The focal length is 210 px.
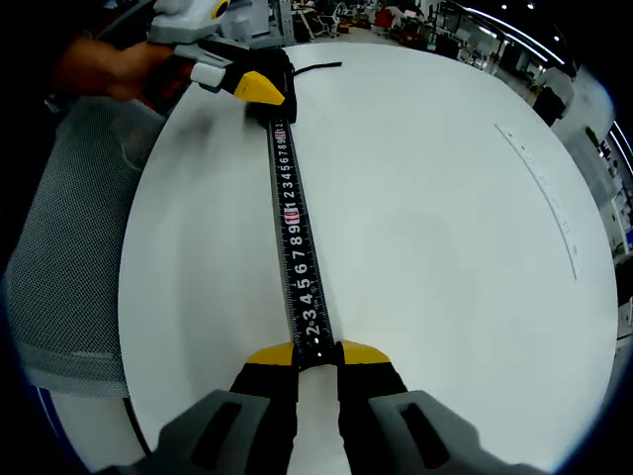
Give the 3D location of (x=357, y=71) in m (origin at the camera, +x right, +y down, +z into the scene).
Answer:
(0.066, -0.308, 0.274)

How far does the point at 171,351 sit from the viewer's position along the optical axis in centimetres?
11.9

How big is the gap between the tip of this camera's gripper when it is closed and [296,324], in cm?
2.8

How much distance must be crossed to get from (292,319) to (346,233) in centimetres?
7.4

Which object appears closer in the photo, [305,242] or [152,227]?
[305,242]

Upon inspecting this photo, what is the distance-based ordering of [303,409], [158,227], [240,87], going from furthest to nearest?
[158,227] > [240,87] > [303,409]

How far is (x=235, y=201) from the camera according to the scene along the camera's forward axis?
16.8 centimetres

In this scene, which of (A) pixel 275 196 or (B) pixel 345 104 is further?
(B) pixel 345 104

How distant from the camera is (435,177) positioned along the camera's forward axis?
0.570 feet

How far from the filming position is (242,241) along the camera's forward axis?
15.3 cm

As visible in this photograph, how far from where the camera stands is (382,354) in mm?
87

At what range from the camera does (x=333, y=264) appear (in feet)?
0.475

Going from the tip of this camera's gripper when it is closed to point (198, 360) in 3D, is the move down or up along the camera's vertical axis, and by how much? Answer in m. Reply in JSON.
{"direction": "down", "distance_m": 0.024}

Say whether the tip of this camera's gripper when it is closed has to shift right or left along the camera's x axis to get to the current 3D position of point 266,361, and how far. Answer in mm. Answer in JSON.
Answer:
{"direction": "left", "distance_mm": 29}

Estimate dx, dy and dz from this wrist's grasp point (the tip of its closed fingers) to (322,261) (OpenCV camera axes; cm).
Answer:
(-0.2, -5.0, 2.0)

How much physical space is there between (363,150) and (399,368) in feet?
0.619

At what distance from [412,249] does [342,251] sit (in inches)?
2.12

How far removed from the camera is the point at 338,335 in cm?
12.6

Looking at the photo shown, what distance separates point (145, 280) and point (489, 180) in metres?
0.373

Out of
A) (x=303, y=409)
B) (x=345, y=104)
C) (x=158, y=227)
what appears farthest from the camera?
(x=345, y=104)

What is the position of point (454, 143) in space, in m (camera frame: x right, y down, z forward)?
(0.164, -0.123, 0.196)

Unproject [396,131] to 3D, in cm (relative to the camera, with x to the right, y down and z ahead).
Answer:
(8.5, -12.8, 20.0)

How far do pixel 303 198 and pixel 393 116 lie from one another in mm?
172

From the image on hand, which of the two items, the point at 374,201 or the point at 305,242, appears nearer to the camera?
the point at 305,242

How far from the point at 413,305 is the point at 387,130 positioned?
0.184m

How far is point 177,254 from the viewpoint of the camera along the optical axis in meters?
0.151

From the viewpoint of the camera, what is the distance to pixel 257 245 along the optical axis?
0.498ft
